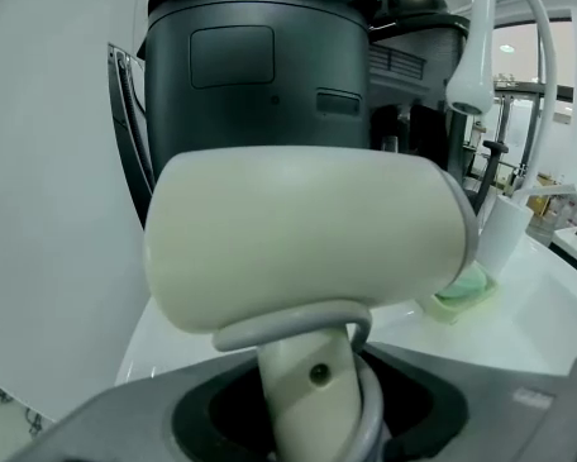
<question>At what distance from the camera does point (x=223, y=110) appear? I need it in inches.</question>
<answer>13.7 inches</answer>
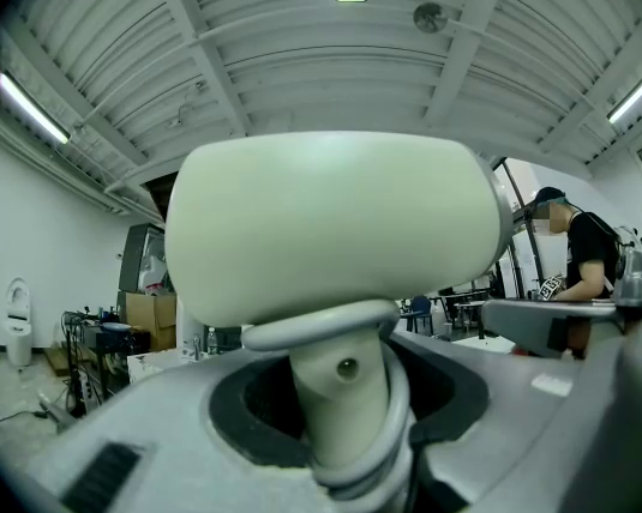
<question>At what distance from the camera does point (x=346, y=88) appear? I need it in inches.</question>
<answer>49.3 inches</answer>
